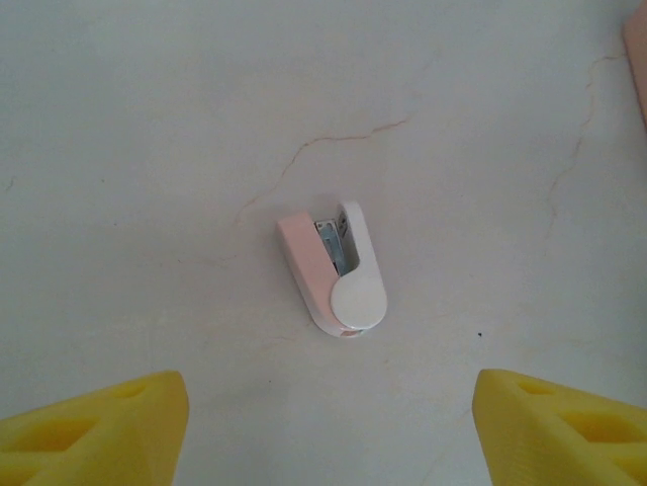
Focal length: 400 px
find the forward offset of the salmon-pink plastic stapler seen at x=329, y=252 from the fingertips along the gripper's pointing direction
In inches, please. -> About 3.8 inches.
